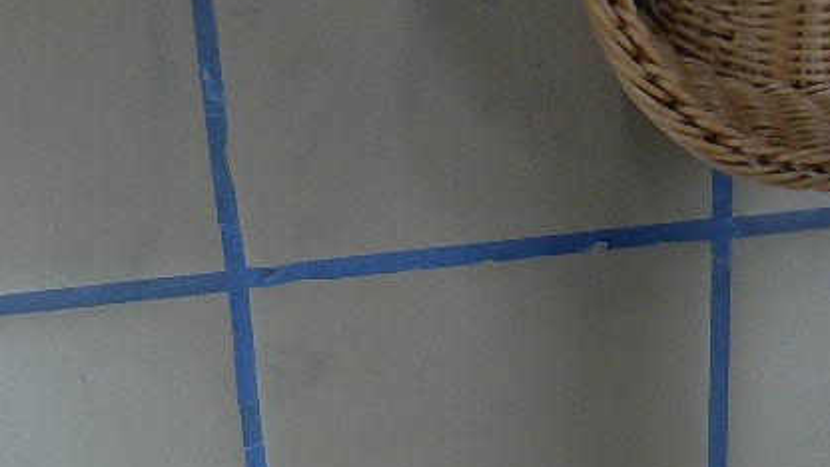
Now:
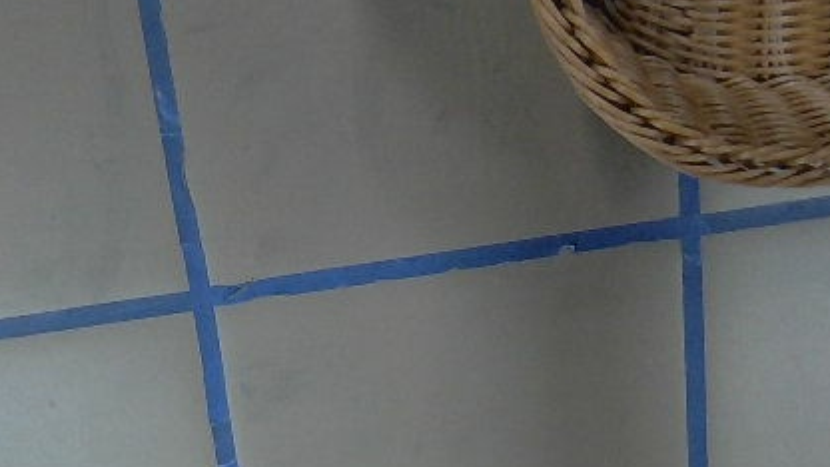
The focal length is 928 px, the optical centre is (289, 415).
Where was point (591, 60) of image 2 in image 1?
[639, 57]
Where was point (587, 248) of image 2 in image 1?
[619, 245]
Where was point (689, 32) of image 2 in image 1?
[730, 37]
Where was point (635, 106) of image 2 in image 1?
[679, 104]
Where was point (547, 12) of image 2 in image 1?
[599, 7]
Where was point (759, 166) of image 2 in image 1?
[796, 169]
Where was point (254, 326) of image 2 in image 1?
[287, 309]
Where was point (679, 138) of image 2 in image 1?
[721, 137]
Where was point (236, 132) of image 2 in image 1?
[279, 116]
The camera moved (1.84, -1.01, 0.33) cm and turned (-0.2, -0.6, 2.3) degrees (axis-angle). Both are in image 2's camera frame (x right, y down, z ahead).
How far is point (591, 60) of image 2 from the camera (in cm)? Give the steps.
Match in image 1: (639, 57)
Lens distortion: small
Corrected for the turn = (639, 57) rotated by (0.2, 0.6, -2.3) degrees = (636, 38)
Parallax in x = 636 − 591 = 45 px
Pixels from centre = 636 − 289 = 347 px
Depth = (focal length × move right − pixels from centre × move ahead) / parallax = (928 × 1.84 − 347 × 0.33) / 45 = (1707.52 − 114.51) / 45 = 1593.01 / 45 = 35.4 cm
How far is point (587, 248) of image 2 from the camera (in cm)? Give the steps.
Match in image 1: (619, 245)
Lens distortion: small
Corrected for the turn = (619, 245) rotated by (0.2, 0.6, -2.3) degrees = (623, 228)
Parallax in x = 623 − 587 = 36 px
Pixels from centre = 623 − 289 = 334 px
Depth = (focal length × move right − pixels from centre × move ahead) / parallax = (928 × 1.84 − 334 × 0.33) / 36 = (1707.52 − 110.22) / 36 = 1597.3 / 36 = 44.4 cm
